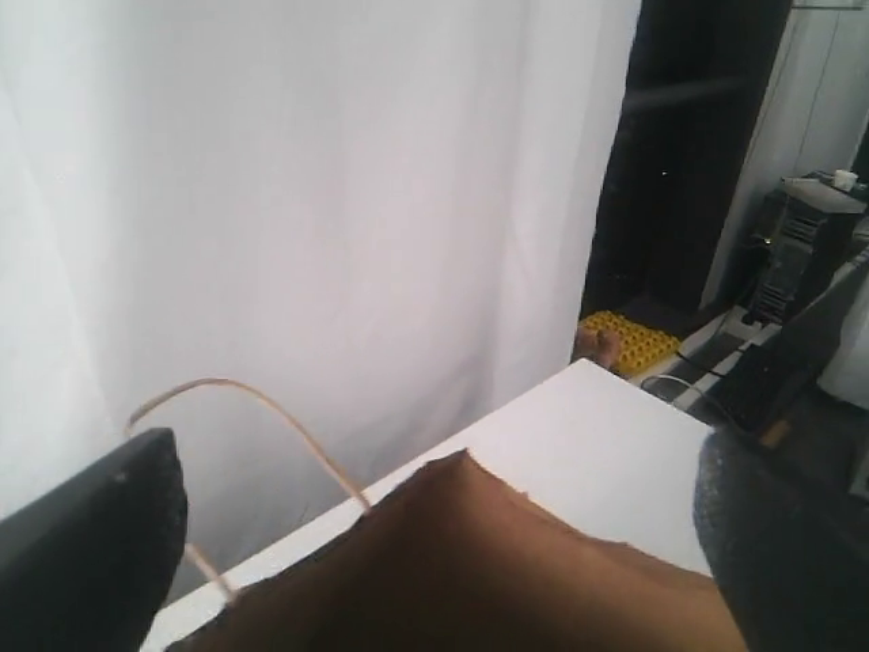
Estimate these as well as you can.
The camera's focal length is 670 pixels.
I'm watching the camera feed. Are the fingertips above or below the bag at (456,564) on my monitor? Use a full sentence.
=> In the picture, the fingertips are above the bag at (456,564).
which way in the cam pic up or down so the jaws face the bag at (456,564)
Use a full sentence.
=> For pointing at the bag, the required shift in the wrist image is down.
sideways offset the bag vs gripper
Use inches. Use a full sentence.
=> The left-right offset of the bag with respect to the end effector is 0.4 inches right.
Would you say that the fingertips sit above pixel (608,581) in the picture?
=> Yes.
